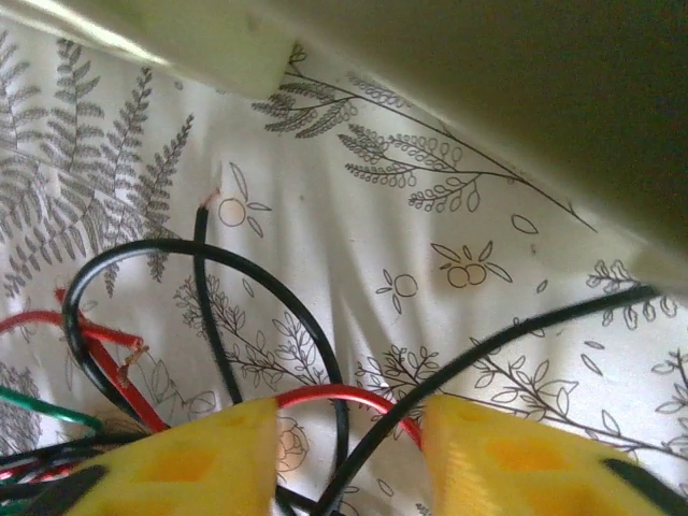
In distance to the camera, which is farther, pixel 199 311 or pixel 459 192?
pixel 199 311

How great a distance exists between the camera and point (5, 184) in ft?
0.467

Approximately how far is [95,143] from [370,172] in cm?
9.0

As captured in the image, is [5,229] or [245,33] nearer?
[245,33]

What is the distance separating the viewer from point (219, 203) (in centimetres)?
11.8

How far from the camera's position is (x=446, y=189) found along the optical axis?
99mm

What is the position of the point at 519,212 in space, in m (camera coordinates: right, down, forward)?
(0.039, -0.010, 0.095)

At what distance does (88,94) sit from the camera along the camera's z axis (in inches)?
5.12

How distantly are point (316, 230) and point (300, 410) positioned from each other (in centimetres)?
4.9

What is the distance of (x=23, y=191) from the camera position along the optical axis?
0.140 meters

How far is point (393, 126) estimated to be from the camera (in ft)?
0.336

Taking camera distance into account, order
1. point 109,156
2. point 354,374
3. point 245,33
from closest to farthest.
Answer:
point 245,33
point 354,374
point 109,156

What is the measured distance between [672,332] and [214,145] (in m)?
0.120

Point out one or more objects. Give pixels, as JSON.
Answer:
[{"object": "red cable", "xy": [341, 391]}, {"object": "basket wall", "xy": [484, 97]}]

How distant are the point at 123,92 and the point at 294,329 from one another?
3.49 inches

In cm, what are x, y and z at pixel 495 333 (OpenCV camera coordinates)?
(3.4, 1.8, 9.8)

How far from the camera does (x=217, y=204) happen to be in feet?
0.387

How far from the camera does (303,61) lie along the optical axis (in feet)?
0.356
